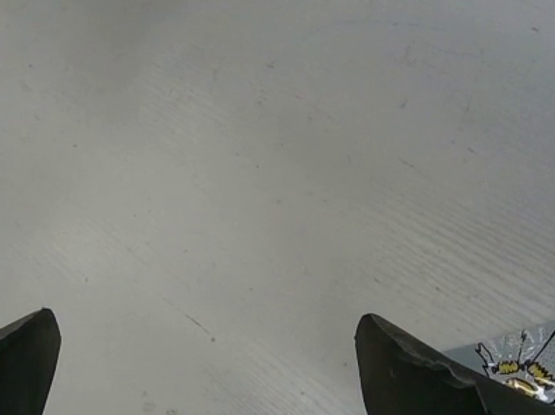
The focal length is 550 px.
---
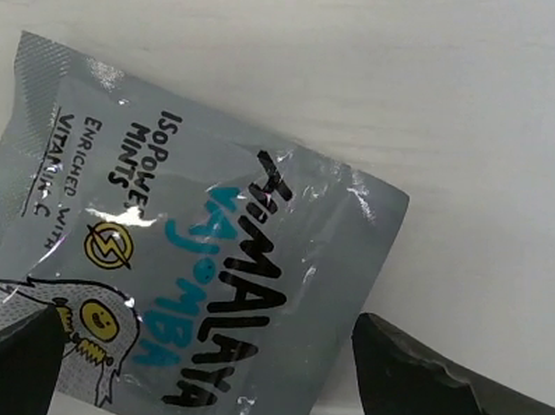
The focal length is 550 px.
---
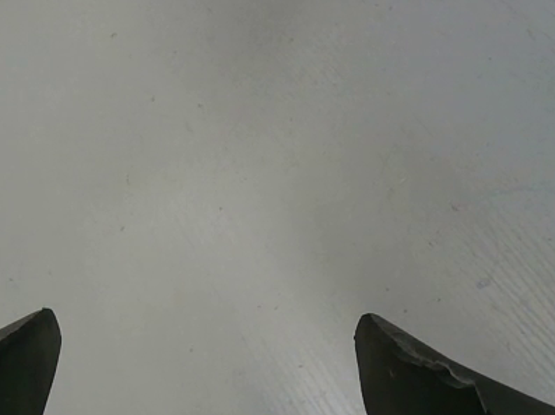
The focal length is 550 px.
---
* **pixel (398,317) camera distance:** 28.0 centimeters
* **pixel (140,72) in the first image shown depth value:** 34.2 centimeters
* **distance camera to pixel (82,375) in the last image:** 33.8 centimeters
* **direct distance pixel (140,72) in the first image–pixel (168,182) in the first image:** 7.5 centimeters
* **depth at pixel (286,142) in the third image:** 32.8 centimeters
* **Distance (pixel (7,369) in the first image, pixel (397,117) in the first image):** 23.3 centimeters
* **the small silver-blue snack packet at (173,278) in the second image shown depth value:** 14.4 centimeters
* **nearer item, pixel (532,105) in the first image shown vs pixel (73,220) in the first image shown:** pixel (532,105) in the first image shown
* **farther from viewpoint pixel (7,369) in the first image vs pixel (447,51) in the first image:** pixel (447,51) in the first image
